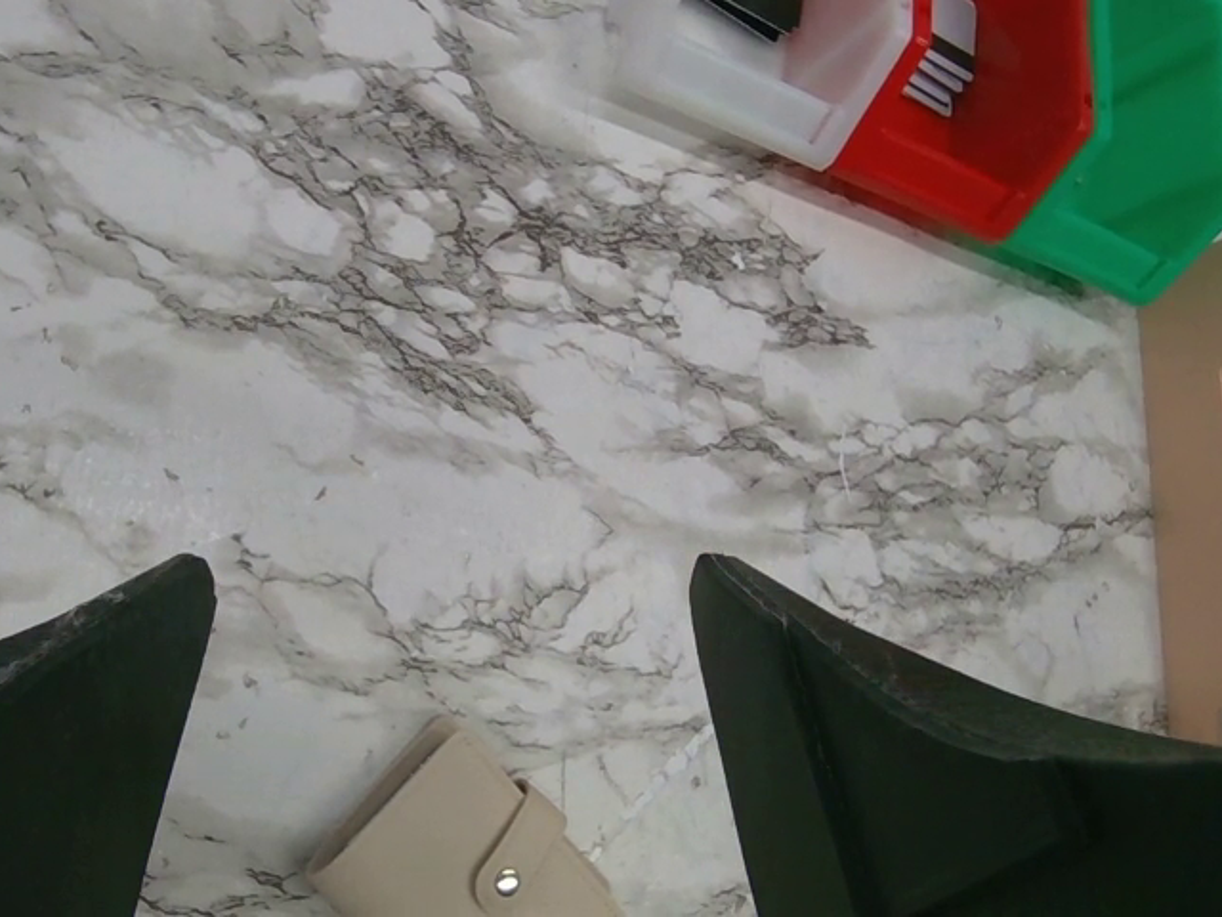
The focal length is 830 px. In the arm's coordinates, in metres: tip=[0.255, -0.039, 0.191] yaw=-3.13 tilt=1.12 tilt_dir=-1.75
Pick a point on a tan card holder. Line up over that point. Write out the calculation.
Tan card holder: pixel (449, 849)
Where the gripper would land: (301, 613)
Offset right in the image ≈ 0.054 m
Offset up in the image ≈ -0.085 m
Image right, in the arm's axes = (cos(yaw), sin(yaw)) = (cos(-3.13), sin(-3.13)) = (-1.000, -0.012)
Image up, in the arm's axes = (-sin(yaw), cos(yaw)) = (0.012, -1.000)
Move = offset right * image right + offset up * image up = 0.054 * (-1.000, -0.012) + (-0.085) * (0.012, -1.000) = (-0.055, 0.084) m
New position = tip + move = (0.255, -0.039) + (-0.055, 0.084) = (0.200, 0.045) m
Distance to move = sqrt((-0.055)^2 + 0.084^2) = 0.100 m
Lined up to begin with (within 0.02 m)? 0.100 >= 0.02, so no
